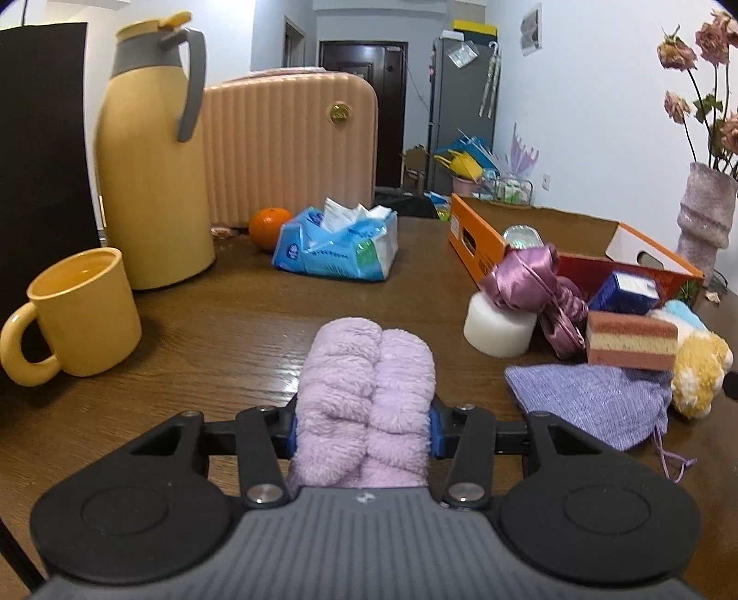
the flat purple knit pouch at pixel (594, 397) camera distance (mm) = 168
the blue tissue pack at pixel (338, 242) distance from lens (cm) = 37
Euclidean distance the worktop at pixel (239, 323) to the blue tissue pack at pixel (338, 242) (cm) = 14
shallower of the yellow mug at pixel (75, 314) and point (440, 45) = yellow mug at pixel (75, 314)
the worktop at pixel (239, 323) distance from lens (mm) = 295
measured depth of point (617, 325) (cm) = 20
